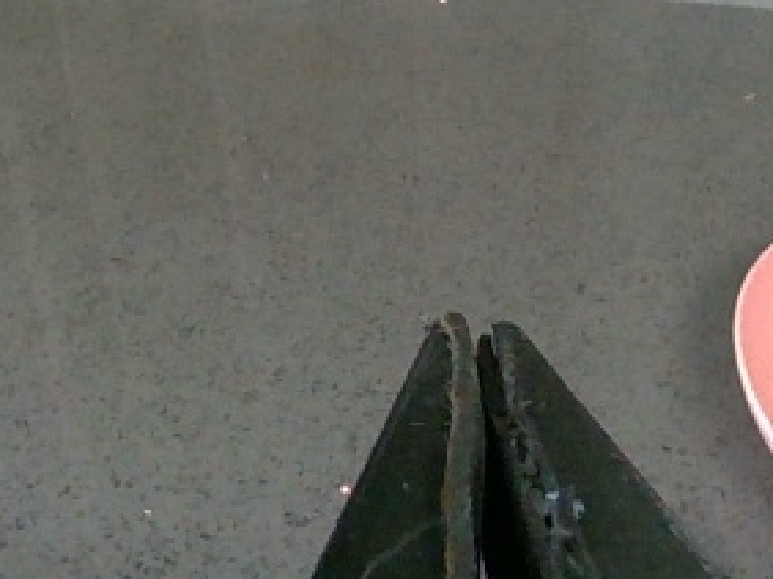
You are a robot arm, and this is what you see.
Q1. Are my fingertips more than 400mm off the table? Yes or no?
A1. no

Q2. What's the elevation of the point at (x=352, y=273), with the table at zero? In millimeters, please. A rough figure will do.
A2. 0mm

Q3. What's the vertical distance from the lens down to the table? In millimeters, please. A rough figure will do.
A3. 304mm

